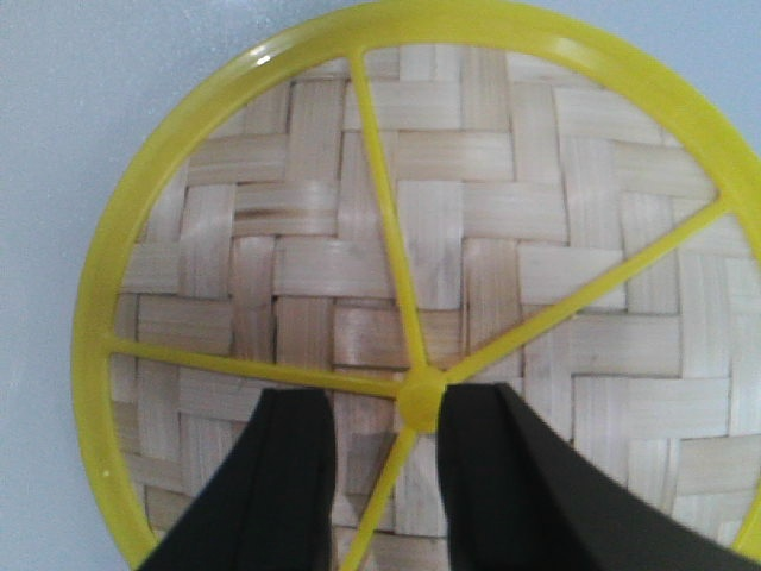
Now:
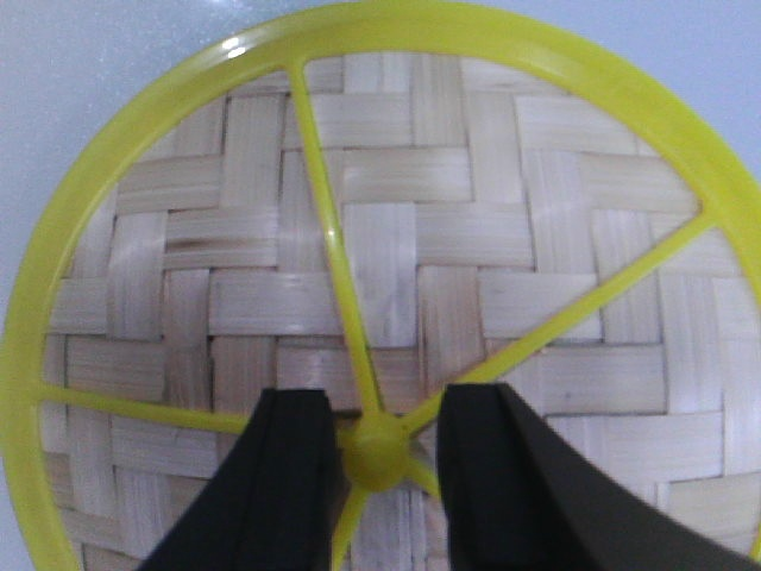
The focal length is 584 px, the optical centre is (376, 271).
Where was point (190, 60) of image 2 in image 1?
[257, 46]
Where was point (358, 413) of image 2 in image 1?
[407, 367]
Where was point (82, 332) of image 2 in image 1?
[154, 291]
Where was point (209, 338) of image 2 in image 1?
[274, 298]
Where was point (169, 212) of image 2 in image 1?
[238, 184]
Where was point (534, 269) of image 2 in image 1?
[568, 244]
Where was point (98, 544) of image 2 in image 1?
[159, 485]
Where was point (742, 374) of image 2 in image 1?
[749, 344]
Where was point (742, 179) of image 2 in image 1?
[755, 170]
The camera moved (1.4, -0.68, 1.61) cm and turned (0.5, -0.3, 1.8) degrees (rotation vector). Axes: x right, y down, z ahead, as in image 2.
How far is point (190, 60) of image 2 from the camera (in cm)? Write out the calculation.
Match in image 1: (257, 46)
Lens distortion: small
Corrected for the turn = (257, 46) rotated by (-0.5, 0.3, -1.8) degrees = (254, 56)
Shift in x = 254 - 190 = 64 px
Pixels from centre = 254 - 376 = -122 px
Depth = (focal length * move right - pixels from centre * move ahead) / shift = (584 * 1.4 - (-122) * 1.61) / 64 = (817.6 - (-196.42)) / 64 = 1014.02 / 64 = 15.8 cm
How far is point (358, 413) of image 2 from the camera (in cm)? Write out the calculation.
Match in image 1: (407, 367)
Lens distortion: small
Corrected for the turn = (407, 367) rotated by (-0.5, 0.3, -1.8) degrees = (413, 371)
Shift in x = 413 - 358 = 55 px
Pixels from centre = 413 - 376 = 37 px
Depth = (focal length * move right - pixels from centre * move ahead) / shift = (584 * 1.4 - 37 * 1.61) / 55 = (817.6 - 59.57) / 55 = 758.03 / 55 = 13.8 cm
